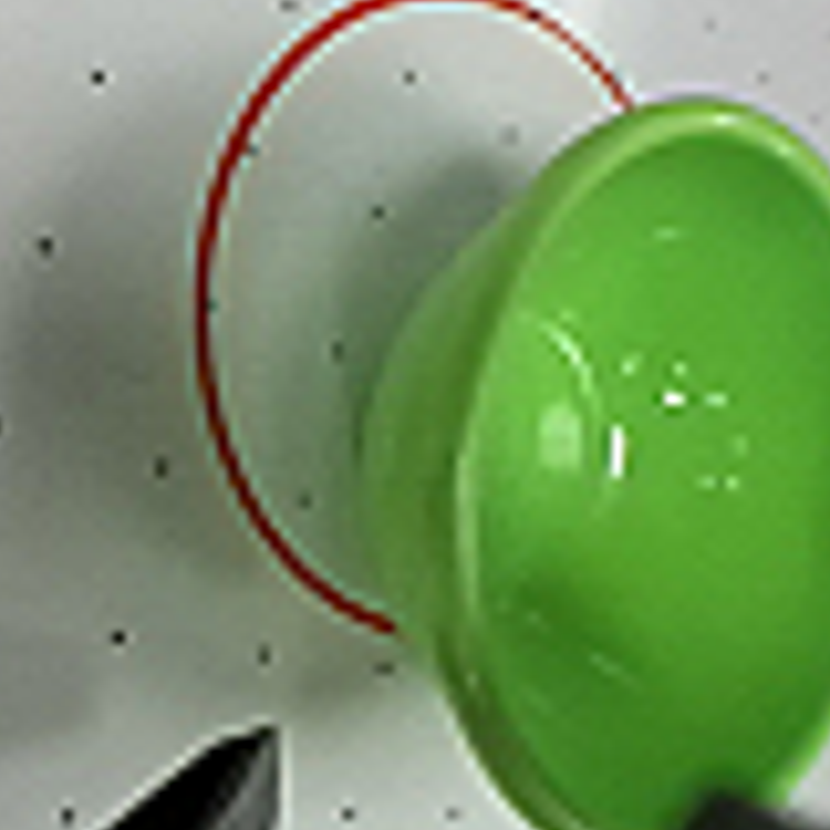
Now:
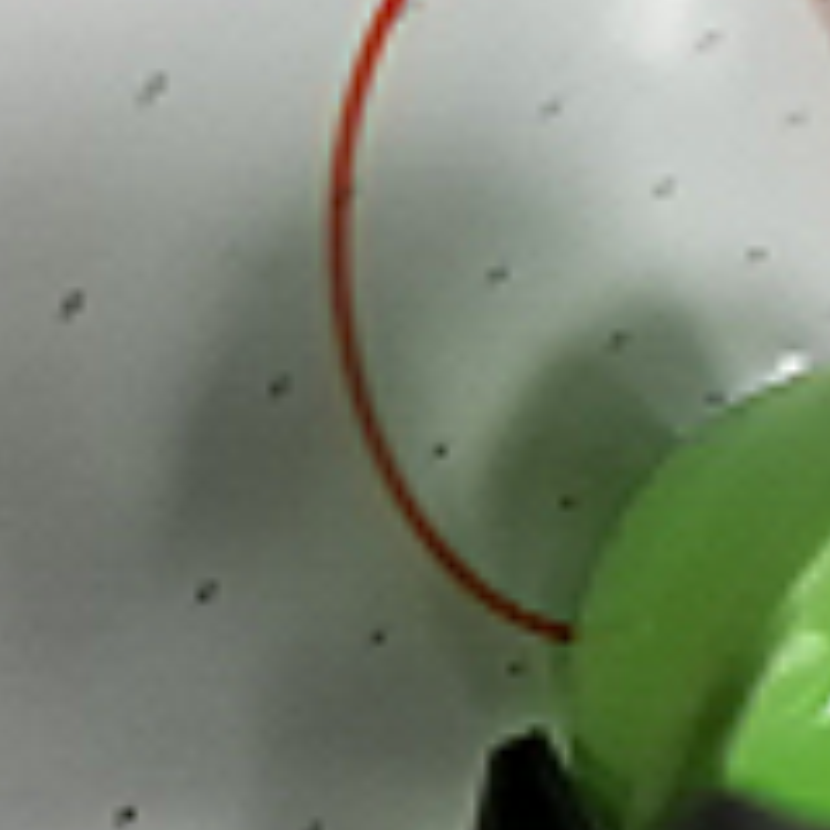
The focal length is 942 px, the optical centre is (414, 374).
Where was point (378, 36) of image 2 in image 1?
[234, 190]
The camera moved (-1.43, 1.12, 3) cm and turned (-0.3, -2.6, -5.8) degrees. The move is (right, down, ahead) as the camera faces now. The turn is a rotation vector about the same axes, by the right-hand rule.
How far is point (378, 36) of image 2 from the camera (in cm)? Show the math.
Match in image 1: (234, 190)
Lens distortion: small
With the camera's turn undone = (234, 190) rotated by (0.3, 2.6, 5.8) degrees = (297, 171)
Shift in y = 171 - 36 = 135 px
Pixels from centre = 171 - 374 = -203 px
Depth = (focal length * move down - pixels from centre * move ahead) / shift = (942 * 1.12 - (-203) * 3) / 135 = (1055.04 - (-609)) / 135 = 1664.04 / 135 = 12.3 cm
